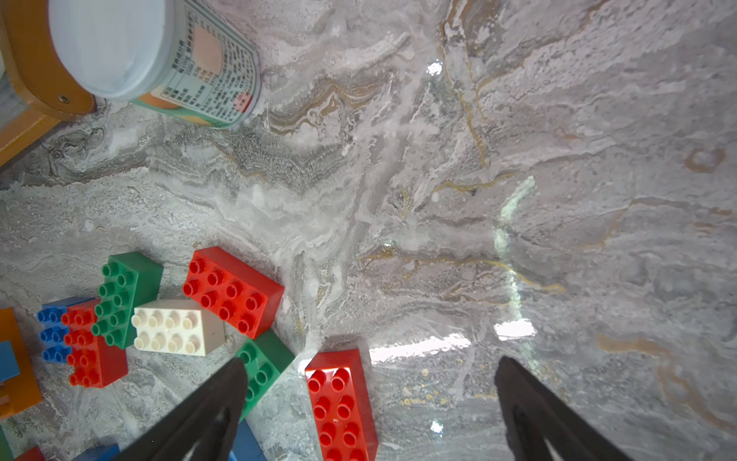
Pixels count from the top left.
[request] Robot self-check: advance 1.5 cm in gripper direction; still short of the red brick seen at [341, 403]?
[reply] yes
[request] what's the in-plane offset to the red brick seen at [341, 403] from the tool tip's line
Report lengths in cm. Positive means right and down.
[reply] -1.7, +7.0
